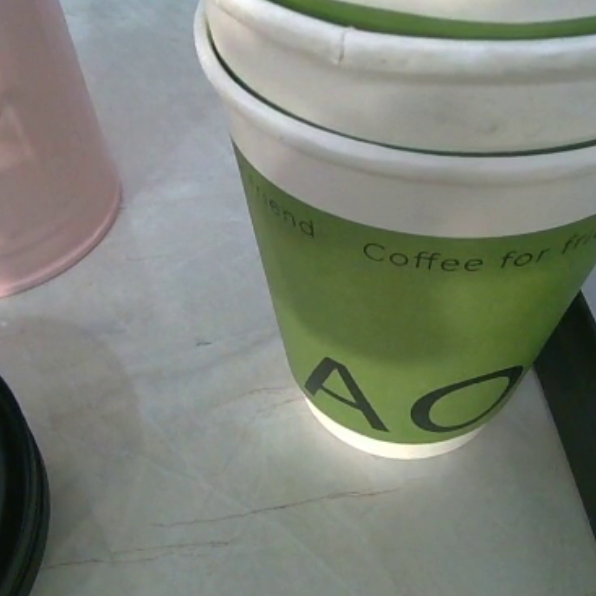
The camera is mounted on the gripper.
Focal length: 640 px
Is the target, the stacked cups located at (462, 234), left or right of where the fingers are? Right
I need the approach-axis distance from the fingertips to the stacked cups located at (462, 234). 0.021 metres
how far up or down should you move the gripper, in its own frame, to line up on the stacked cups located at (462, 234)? 0.040 metres up
